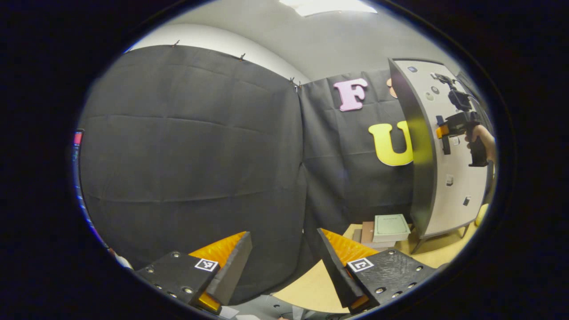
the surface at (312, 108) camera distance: 116.0 centimeters
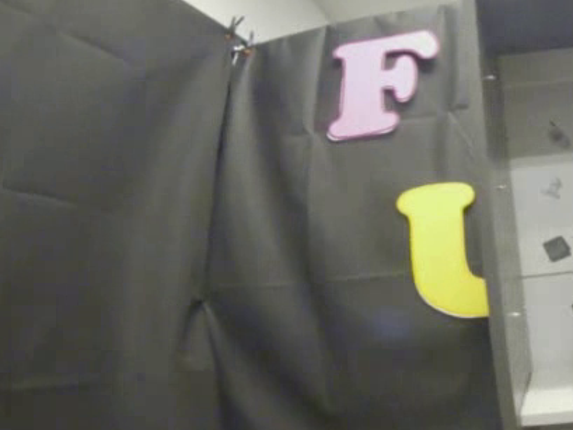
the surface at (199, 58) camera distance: 133.7 centimeters
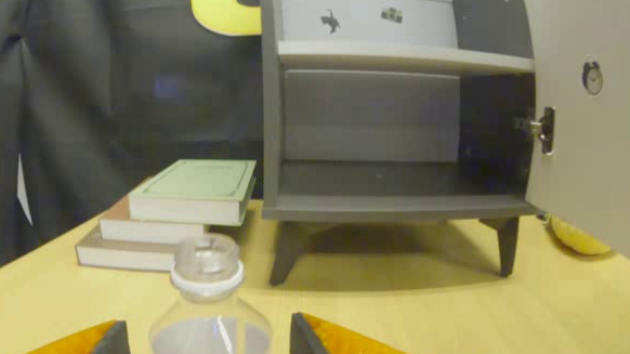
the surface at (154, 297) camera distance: 41.4 centimeters
